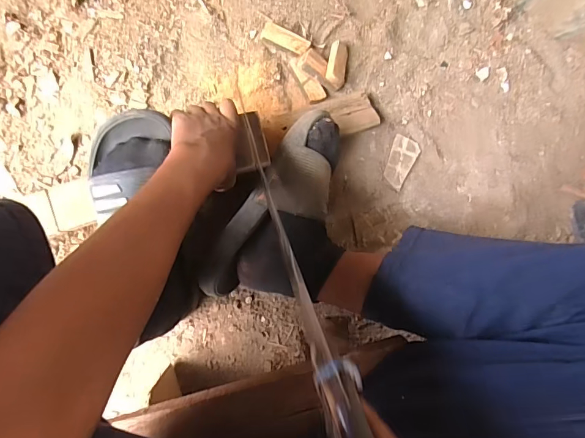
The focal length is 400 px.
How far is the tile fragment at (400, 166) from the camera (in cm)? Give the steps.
Opposite edges: (412, 139), (388, 183)
True size ~ 7.5 cm
Size in the image = sqrt((412 - 388)**2 + (183 - 139)**2) = 50 px
Distance from the camera = focal length * true size / size in the image = 400 * 7.5 / 50 = 60.0 cm
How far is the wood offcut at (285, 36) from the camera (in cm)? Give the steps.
Opposite edges: (263, 28), (307, 49)
True size ~ 7.2 cm
Size in the image = sqrt((307 - 263)**2 + (49 - 28)**2) = 49 px
Distance from the camera = focal length * true size / size in the image = 400 * 7.2 / 49 = 58.8 cm
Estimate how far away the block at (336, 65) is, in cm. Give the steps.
Opposite edges: (340, 40), (334, 89)
True size ~ 7.1 cm
Size in the image = sqrt((340 - 334)**2 + (89 - 40)**2) = 49 px
Distance from the camera = focal length * true size / size in the image = 400 * 7.1 / 49 = 58.0 cm
